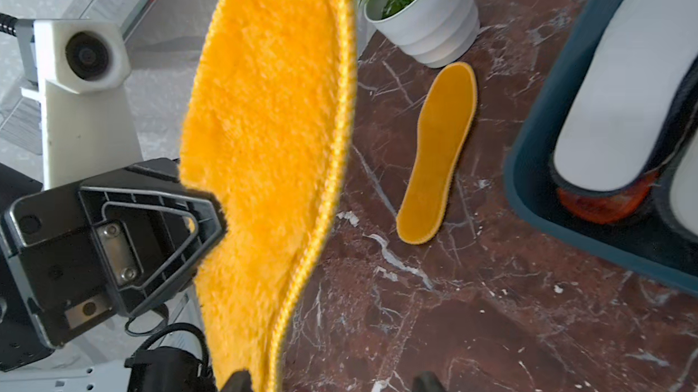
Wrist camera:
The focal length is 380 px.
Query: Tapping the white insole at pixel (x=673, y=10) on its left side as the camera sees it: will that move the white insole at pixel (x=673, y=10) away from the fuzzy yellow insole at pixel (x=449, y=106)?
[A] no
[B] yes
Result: B
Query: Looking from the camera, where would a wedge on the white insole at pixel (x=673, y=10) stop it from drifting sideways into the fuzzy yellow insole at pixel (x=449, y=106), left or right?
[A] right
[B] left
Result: B
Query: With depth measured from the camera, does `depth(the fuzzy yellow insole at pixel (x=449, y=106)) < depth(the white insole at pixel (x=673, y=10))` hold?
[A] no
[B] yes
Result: A
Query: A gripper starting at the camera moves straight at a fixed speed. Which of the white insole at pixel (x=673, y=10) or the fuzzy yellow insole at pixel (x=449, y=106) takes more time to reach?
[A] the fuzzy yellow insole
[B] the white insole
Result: A
